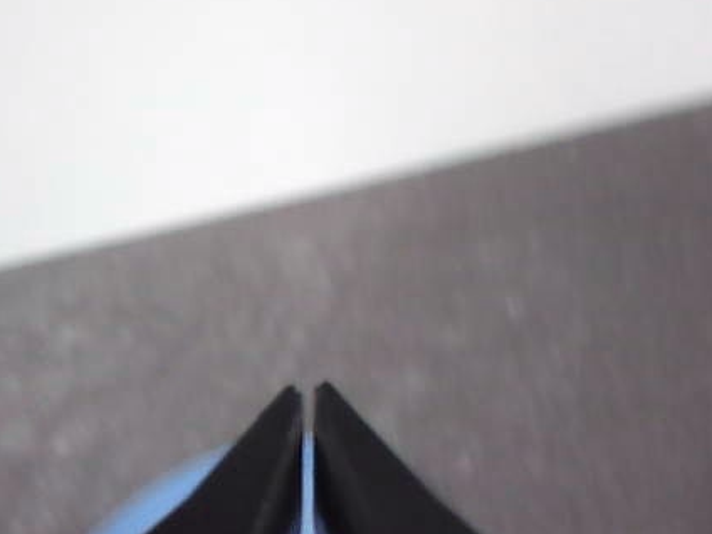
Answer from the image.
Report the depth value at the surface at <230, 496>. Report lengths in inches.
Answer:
About 3.4 in
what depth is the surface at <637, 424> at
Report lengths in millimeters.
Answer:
About 388 mm
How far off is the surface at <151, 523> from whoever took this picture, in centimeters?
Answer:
About 39.6 cm
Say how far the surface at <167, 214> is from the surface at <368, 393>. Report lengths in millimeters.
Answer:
About 443 mm
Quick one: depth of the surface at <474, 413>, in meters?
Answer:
About 0.428 m
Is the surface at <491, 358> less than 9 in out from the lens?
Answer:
Nope
